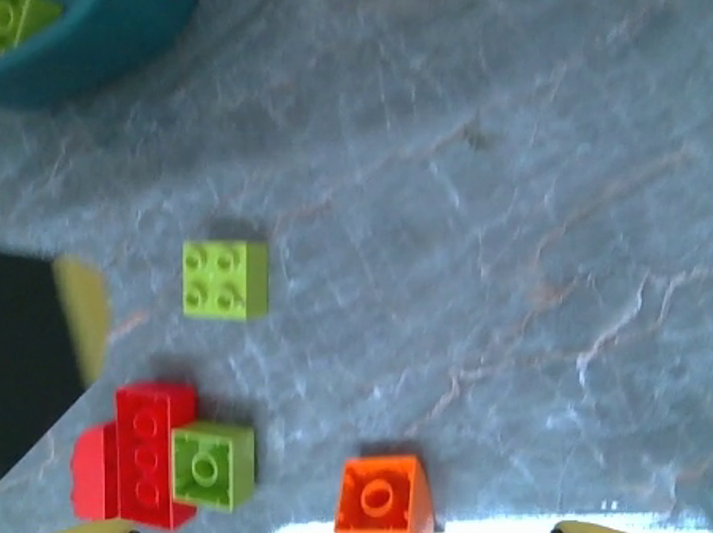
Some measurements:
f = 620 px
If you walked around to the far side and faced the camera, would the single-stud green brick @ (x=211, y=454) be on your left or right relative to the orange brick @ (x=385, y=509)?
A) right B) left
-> A
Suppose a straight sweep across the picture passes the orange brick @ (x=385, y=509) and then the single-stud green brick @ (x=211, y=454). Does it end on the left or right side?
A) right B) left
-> B
